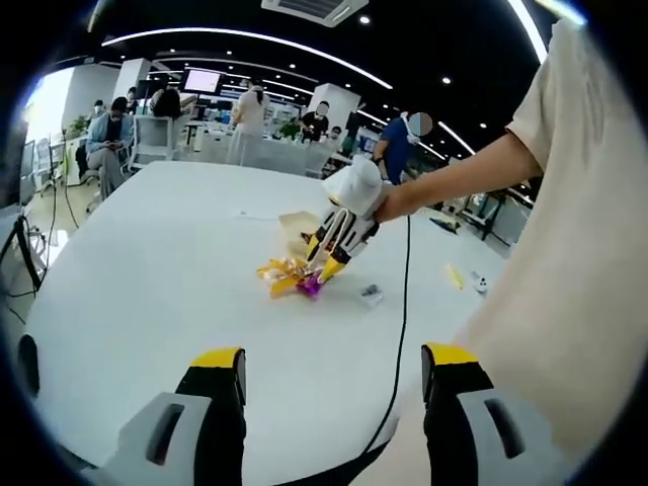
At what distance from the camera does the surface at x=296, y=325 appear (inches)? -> About 12.4 in
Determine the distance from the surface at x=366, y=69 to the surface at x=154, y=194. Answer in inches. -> About 170.3 in
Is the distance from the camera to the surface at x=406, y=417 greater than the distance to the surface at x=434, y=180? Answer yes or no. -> No
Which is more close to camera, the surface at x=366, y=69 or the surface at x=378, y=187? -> The surface at x=378, y=187
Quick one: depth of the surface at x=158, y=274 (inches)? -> About 11.1 in
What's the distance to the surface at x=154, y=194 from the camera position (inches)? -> About 19.2 in
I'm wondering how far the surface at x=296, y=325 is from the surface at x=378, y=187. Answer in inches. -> About 9.3 in
